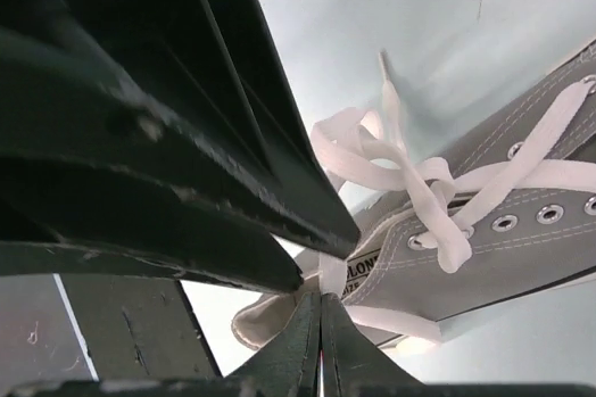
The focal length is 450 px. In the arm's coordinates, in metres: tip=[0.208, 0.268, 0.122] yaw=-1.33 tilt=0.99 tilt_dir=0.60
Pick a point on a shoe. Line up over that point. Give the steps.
Shoe: at (561, 193)
Going straight down, the gripper lands at: (375, 290)
Gap right in the picture ≈ 0.072 m
Gap up in the picture ≈ 0.038 m
Picture right, in the arm's axes = (cos(yaw), sin(yaw)) = (cos(-1.33), sin(-1.33)) = (0.238, -0.971)
Picture up, in the arm's axes = (-sin(yaw), cos(yaw)) = (0.971, 0.238)
Move = gap right * picture right + gap up * picture up = 0.072 * (0.238, -0.971) + 0.038 * (0.971, 0.238) = (0.054, -0.061) m
Goal = tip + move = (0.208, 0.268) + (0.054, -0.061) = (0.262, 0.207) m
Distance to move = sqrt(0.054^2 + (-0.061)^2) = 0.081 m
Lined up before moving (within 0.02 m)? 0.081 >= 0.02, so no
